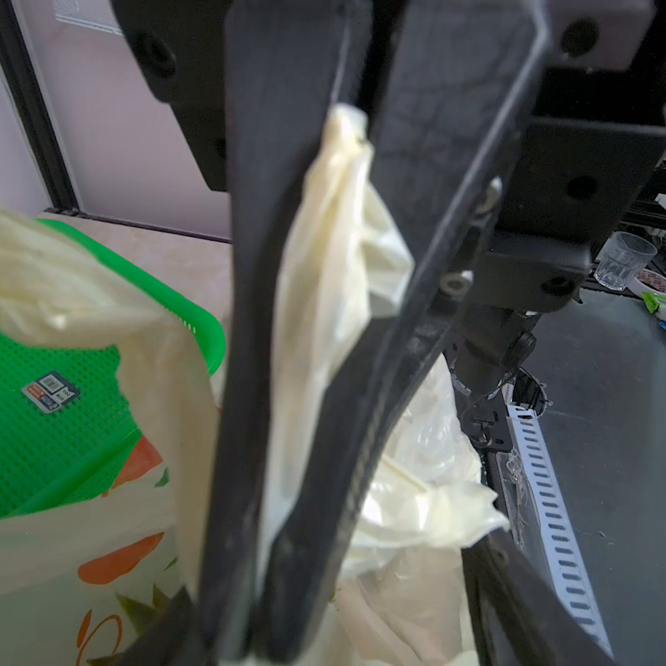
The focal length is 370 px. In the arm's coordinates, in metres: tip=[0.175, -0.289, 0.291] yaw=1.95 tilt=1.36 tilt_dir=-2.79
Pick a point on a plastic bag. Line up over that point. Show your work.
Plastic bag: pixel (368, 262)
Spot straight below the gripper: (360, 529)
Offset right in the picture: about -0.007 m (as if seen from straight overhead; perspective puts the point's pixel right of the landing spot)
Offset up in the picture: about -0.002 m
Picture right, in the arm's axes = (cos(yaw), sin(yaw)) = (cos(1.95), sin(1.95)) = (-0.370, 0.929)
Picture up, in the arm's axes = (-sin(yaw), cos(yaw)) = (-0.929, -0.370)
Move = offset right * picture right + offset up * picture up = -0.007 * (-0.370, 0.929) + (-0.002) * (-0.929, -0.370) = (0.004, -0.006) m
Goal = tip + move = (0.175, -0.289) + (0.004, -0.006) = (0.179, -0.295) m
Distance to move = sqrt(0.004^2 + (-0.006)^2) = 0.007 m
Lined up to begin with (within 0.02 m)? 0.007 < 0.02, so yes
